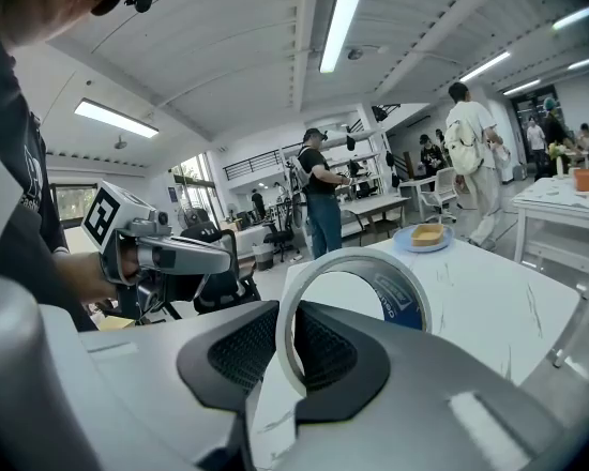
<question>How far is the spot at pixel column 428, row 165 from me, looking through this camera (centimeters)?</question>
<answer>Approximately 240.7cm.</answer>
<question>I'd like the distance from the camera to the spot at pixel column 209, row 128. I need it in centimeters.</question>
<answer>258.1cm.</answer>
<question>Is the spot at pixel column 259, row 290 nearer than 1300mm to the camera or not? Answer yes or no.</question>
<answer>no</answer>
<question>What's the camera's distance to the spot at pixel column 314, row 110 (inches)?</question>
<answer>Its depth is about 106.4in.</answer>
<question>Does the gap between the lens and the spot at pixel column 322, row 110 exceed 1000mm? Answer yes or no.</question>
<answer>yes</answer>
